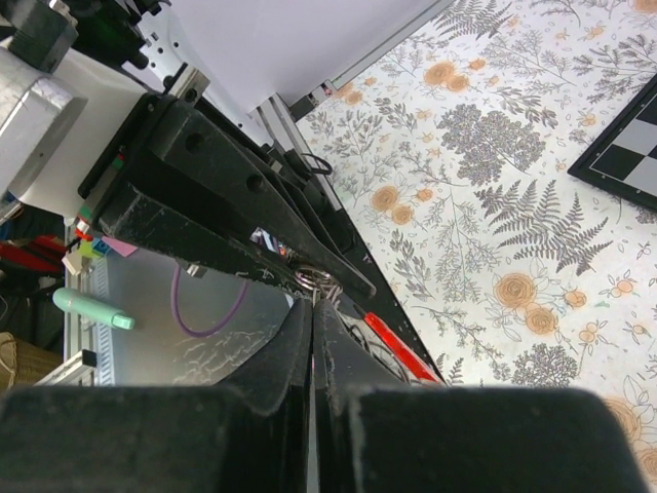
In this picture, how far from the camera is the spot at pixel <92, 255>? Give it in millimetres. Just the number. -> 888
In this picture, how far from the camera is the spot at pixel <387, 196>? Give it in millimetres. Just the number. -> 612
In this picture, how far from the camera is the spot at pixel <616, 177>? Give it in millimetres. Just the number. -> 459
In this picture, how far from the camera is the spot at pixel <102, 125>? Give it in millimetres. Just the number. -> 156
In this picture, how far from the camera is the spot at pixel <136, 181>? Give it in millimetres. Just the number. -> 169
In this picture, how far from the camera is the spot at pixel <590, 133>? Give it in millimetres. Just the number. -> 515
